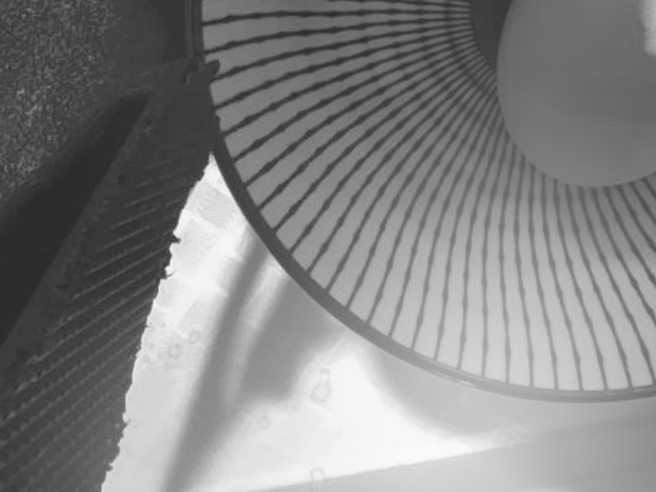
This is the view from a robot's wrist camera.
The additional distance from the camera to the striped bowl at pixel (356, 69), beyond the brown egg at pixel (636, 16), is 2.3 cm.
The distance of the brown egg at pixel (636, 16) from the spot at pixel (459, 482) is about 11.9 cm.
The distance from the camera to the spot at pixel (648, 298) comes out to 15.4 cm.
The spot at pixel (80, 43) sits 18.1 cm from the camera.
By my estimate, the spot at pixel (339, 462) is 22.0 cm from the camera.
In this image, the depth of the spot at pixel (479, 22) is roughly 17.1 cm.
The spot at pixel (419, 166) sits 16.3 cm from the camera.
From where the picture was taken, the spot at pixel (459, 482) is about 21.2 cm away.
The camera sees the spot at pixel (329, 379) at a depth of 21.4 cm.
